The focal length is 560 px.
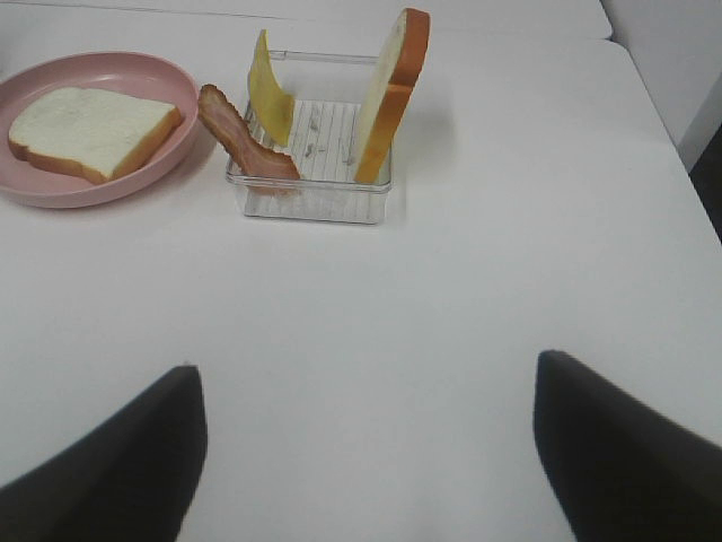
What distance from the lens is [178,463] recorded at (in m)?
0.10

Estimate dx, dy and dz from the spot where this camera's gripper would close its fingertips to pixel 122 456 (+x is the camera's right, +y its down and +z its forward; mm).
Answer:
(-35, -1, -38)

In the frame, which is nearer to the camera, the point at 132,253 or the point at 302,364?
the point at 302,364

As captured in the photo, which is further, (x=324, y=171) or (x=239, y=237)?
(x=324, y=171)

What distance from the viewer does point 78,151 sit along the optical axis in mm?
484

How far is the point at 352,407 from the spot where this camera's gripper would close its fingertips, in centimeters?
25.8

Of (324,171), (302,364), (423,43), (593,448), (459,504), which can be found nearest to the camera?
(593,448)

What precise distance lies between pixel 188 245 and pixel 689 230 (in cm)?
41.5

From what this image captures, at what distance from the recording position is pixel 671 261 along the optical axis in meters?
0.46

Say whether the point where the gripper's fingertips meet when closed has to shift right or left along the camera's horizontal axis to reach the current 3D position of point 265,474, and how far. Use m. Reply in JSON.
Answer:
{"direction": "left", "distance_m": 0.058}

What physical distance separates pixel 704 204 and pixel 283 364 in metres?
0.41

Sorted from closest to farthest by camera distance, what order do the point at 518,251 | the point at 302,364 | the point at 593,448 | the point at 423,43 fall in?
the point at 593,448
the point at 302,364
the point at 423,43
the point at 518,251

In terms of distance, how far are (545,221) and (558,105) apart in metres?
0.17

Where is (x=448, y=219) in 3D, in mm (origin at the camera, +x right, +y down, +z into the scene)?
(74, -26, 480)

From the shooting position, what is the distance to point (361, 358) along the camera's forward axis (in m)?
0.39

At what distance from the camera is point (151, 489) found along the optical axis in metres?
0.09

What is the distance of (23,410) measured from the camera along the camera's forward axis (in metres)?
0.36

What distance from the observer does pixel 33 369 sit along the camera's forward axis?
38.2cm

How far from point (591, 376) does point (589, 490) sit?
20 mm

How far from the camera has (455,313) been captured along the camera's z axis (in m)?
0.42

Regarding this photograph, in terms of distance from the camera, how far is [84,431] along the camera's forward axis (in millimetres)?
355

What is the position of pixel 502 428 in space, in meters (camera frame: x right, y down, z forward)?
(0.090, 0.114, 0.361)

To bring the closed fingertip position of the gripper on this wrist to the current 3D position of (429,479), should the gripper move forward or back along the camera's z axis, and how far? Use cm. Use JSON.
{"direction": "forward", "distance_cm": 22.0}

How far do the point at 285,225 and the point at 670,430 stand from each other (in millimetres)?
405

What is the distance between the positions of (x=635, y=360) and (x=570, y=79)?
0.34 meters

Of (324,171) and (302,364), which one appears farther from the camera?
(324,171)

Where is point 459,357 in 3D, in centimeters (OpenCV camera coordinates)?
(6.8, 7.5, 39.4)
